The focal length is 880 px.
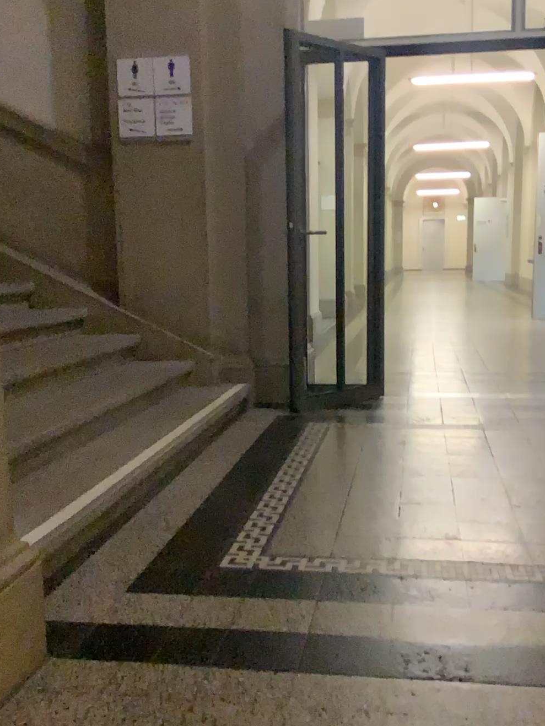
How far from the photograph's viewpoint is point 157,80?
504cm

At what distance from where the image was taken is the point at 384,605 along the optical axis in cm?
228

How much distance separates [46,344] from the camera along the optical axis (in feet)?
14.3

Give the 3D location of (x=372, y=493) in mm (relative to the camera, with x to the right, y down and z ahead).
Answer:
(382, 498, 3325)

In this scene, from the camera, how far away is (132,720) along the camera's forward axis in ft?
5.67

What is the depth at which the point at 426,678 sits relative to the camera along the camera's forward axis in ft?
6.14

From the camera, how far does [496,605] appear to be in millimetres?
2257

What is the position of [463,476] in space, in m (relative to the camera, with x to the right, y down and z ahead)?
(0.77, 0.46, 3.52)

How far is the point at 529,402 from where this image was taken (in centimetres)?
485

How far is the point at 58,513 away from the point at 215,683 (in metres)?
0.93

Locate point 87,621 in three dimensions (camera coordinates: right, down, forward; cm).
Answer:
(-46, 64, 216)

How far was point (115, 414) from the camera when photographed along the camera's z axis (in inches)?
157

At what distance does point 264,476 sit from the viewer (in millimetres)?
3582
